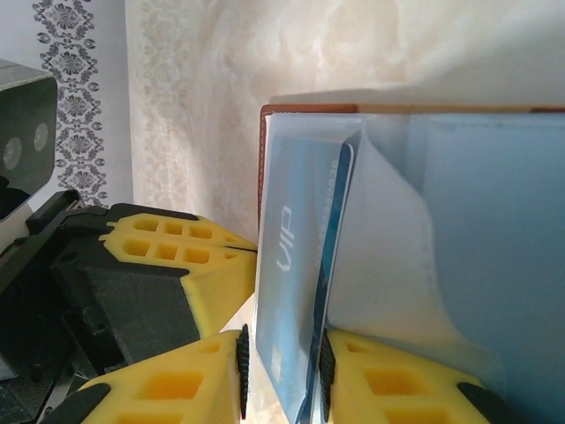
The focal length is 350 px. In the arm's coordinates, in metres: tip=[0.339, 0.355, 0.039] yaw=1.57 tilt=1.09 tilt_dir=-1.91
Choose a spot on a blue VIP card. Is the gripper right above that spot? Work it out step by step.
Blue VIP card: pixel (296, 265)
Where the gripper would land: (312, 339)
Gap right in the image: about -0.012 m
Gap up in the image: about 0.018 m
Image right, in the arm's axes = (cos(yaw), sin(yaw)) = (cos(1.57), sin(1.57)) = (0.001, 1.000)
Image up, in the arm's axes = (-sin(yaw), cos(yaw)) = (-1.000, 0.001)
Move = gap right * image right + gap up * image up = -0.012 * (0.001, 1.000) + 0.018 * (-1.000, 0.001) = (-0.018, -0.012) m
Target = tip + move = (0.339, 0.355) + (-0.018, -0.012) = (0.321, 0.343) m
Distance to move = sqrt((-0.018)^2 + (-0.012)^2) = 0.022 m
Lined up (within 0.02 m)? 0.022 >= 0.02, so no
